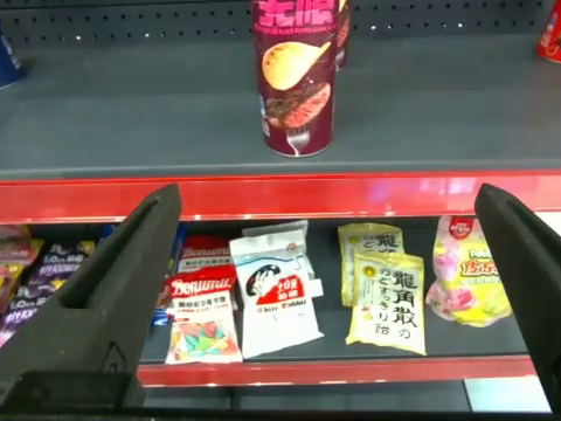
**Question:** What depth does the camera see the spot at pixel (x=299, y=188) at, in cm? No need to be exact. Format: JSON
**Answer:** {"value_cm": 33}

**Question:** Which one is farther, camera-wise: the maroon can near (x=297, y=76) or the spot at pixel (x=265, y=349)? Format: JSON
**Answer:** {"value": "spot at pixel (x=265, y=349)"}

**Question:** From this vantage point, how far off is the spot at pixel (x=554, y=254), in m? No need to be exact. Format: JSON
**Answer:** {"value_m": 0.09}

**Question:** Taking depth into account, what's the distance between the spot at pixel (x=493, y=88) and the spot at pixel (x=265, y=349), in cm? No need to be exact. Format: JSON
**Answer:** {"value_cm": 51}

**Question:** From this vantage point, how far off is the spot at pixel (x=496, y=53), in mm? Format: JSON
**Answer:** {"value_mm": 485}

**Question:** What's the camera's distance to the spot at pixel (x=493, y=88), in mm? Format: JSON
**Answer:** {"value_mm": 422}

